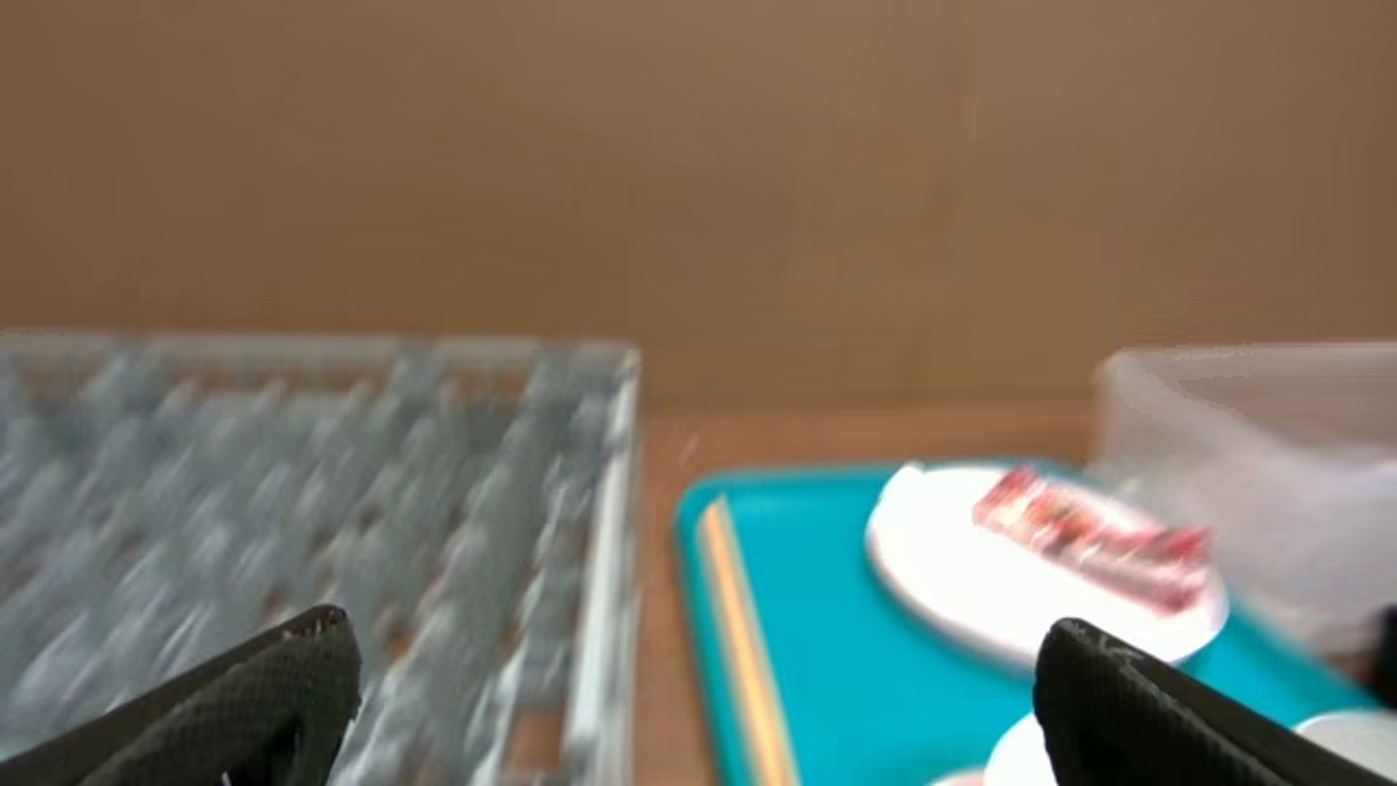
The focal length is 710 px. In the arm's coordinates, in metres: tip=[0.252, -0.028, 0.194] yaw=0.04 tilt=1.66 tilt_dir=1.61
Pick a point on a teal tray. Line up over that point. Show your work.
Teal tray: pixel (876, 653)
Going straight down, the gripper lands: below the image
Offset right in the image ≈ 0.100 m
Offset up in the image ≈ 0.218 m
Image right, in the arm's axes = (cos(yaw), sin(yaw)) = (cos(0.04), sin(0.04)) = (0.999, 0.040)
Image up, in the arm's axes = (-sin(yaw), cos(yaw)) = (-0.040, 0.999)
Move = offset right · image right + offset up · image up = 0.100 · (0.999, 0.040) + 0.218 · (-0.040, 0.999) = (0.091, 0.222) m
Goal = tip + move = (0.252, -0.028) + (0.091, 0.222) = (0.343, 0.194) m
Distance to move = √(0.091² + 0.222²) = 0.240 m
Already lined up (within 0.02 m)? 0.240 ≥ 0.02, so no
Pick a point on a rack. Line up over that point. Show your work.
Rack: pixel (306, 525)
Going straight down, the gripper lands: below the image
Offset right in the image ≈ -0.221 m
Offset up in the image ≈ 0.279 m
Image right, in the arm's axes = (cos(yaw), sin(yaw)) = (cos(0.04), sin(0.04)) = (0.999, 0.040)
Image up, in the arm's axes = (-sin(yaw), cos(yaw)) = (-0.040, 0.999)
Move = offset right · image right + offset up · image up = -0.221 · (0.999, 0.040) + 0.279 · (-0.040, 0.999) = (-0.232, 0.270) m
Goal = tip + move = (0.252, -0.028) + (-0.232, 0.270) = (0.020, 0.242) m
Distance to move = √((-0.232)² + 0.270²) = 0.356 m
Already lined up (within 0.02 m)? 0.356 ≥ 0.02, so no
